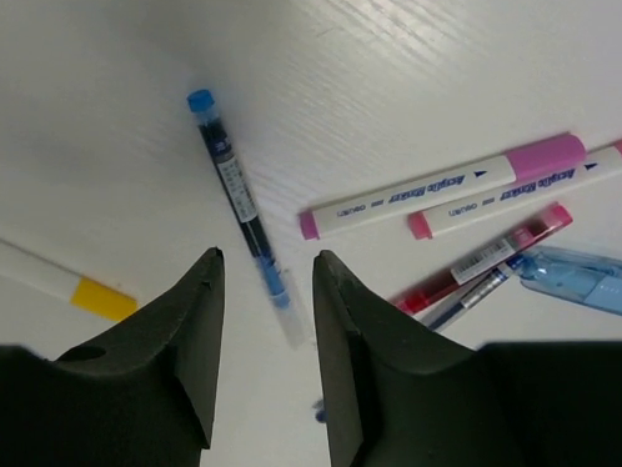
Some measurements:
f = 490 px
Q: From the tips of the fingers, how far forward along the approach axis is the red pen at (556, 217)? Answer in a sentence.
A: The red pen at (556, 217) lies ahead of the gripper tips, along the gripper axis, by 0.054 m.
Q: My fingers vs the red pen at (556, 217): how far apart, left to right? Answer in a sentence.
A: The left-right offset of the red pen at (556, 217) with respect to the end effector is 0.132 m to the right.
